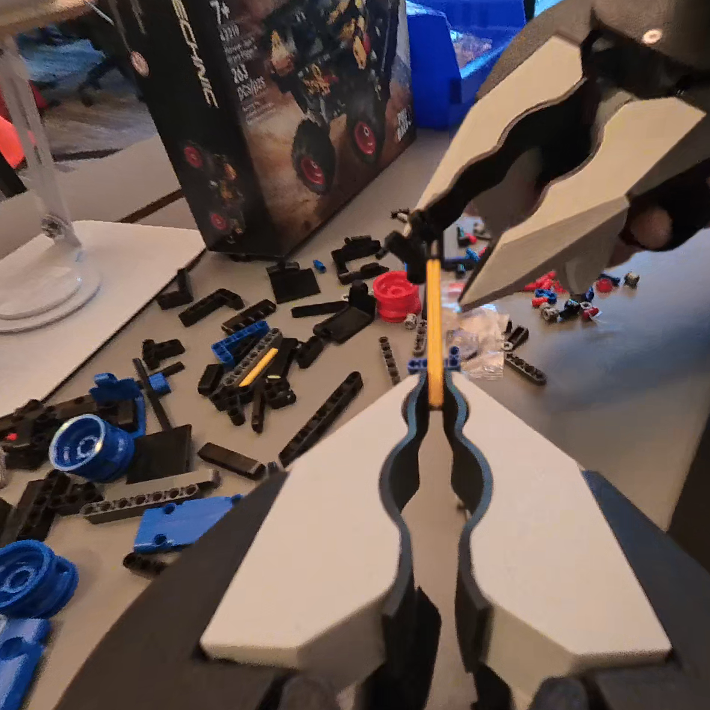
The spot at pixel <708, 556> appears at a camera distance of 15 cm.
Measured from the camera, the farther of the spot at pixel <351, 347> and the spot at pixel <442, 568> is the spot at pixel <351, 347>.
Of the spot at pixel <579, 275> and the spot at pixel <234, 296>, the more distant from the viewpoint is the spot at pixel <234, 296>.
